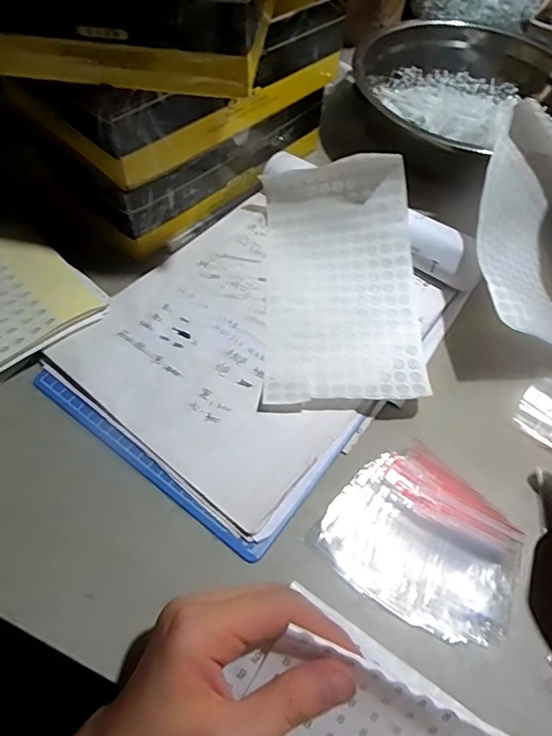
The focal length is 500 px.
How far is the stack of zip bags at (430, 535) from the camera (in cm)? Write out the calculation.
Edges: (336, 495), (505, 633)
Real size ≈ 14.0 cm
Apparent size = sqrt((505 - 336)^2 + (633 - 495)^2) = 218 px
Depth = focal length * real size / apparent size = 500 * 14.0 / 218 = 32.1 cm
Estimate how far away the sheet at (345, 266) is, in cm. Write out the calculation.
Edges: (342, 159), (343, 406)
Real size ≈ 19.9 cm
Apparent size = sqrt((343 - 342)^2 + (406 - 159)^2) = 247 px
Depth = focal length * real size / apparent size = 500 * 19.9 / 247 = 40.3 cm
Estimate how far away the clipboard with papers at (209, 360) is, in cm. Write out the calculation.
Edges: (119, 291), (293, 515)
Real size ≈ 22.0 cm
Apparent size = sqrt((293 - 119)^2 + (515 - 291)^2) = 284 px
Depth = focal length * real size / apparent size = 500 * 22.0 / 284 = 38.7 cm
